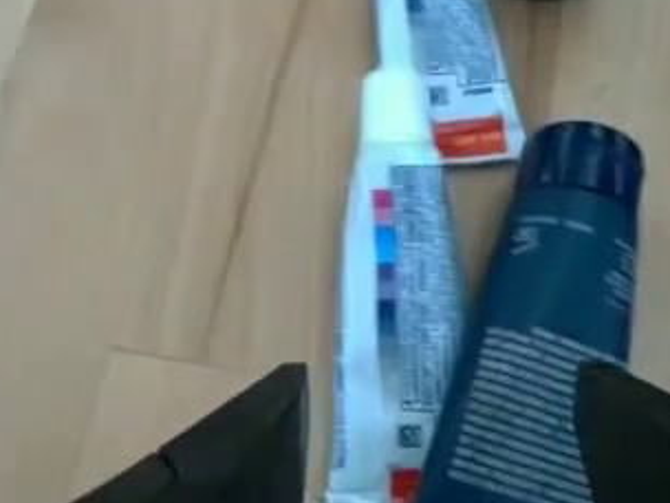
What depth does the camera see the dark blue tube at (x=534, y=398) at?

0.134 m

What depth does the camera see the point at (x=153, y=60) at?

0.187 m

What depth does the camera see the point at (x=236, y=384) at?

0.159 m

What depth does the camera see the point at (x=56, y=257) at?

0.168 m

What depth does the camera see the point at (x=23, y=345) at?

0.161 m

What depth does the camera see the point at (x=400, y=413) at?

0.144 m

